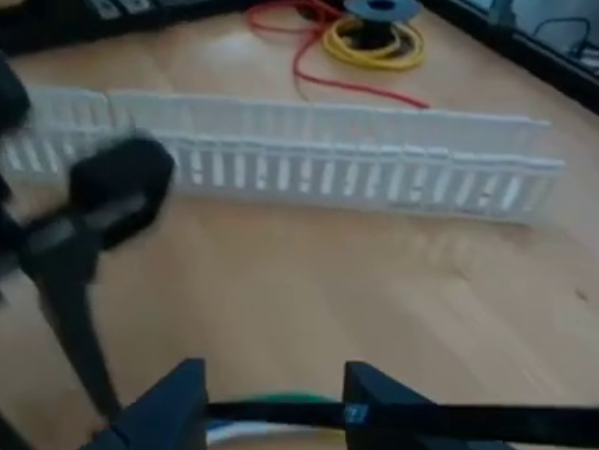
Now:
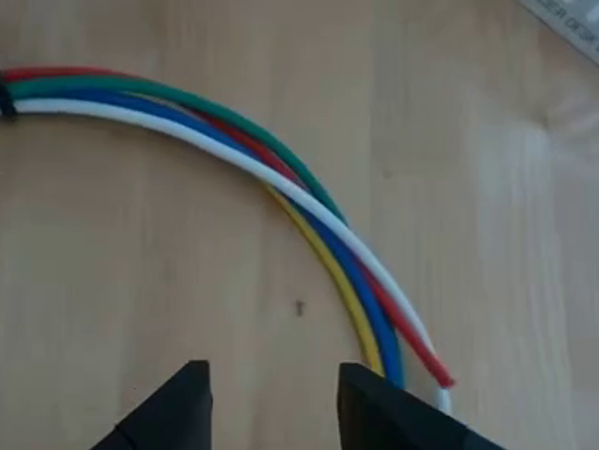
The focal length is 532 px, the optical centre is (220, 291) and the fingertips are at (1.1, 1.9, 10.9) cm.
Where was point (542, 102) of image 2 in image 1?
[443, 260]
